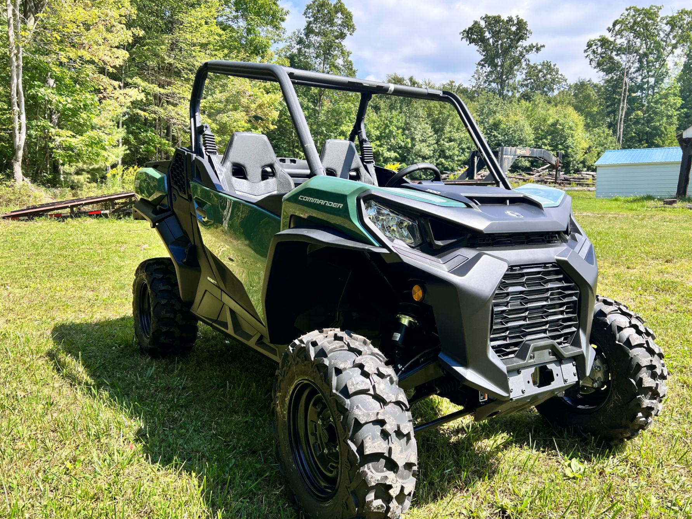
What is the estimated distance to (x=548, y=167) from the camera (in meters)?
33.8

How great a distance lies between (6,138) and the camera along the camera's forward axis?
61.8 feet

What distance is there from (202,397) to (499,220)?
7.56 feet

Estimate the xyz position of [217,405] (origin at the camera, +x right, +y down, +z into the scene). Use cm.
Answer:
(-80, 91, 340)

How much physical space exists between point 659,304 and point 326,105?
24.8 m

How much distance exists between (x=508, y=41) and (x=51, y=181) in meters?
64.4

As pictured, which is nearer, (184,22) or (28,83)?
(28,83)

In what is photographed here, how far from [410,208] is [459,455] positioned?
1.47 meters

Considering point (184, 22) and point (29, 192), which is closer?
point (29, 192)

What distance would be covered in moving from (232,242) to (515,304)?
1.66m

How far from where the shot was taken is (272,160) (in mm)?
3957

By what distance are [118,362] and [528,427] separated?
117 inches

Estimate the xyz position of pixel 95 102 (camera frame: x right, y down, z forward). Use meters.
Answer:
(-7.77, -4.86, 17.03)

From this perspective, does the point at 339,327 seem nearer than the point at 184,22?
Yes

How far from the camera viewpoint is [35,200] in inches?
598

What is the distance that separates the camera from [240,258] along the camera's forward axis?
121 inches

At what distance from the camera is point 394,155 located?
3265 centimetres

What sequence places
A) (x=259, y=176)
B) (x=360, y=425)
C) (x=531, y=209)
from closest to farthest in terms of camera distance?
(x=360, y=425) → (x=531, y=209) → (x=259, y=176)

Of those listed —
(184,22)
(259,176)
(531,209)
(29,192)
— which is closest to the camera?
(531,209)

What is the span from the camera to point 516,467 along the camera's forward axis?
2758 millimetres

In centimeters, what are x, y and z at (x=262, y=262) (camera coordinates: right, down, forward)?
(-43, 1, 279)

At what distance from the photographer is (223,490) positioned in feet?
8.21

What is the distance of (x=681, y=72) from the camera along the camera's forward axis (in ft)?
190
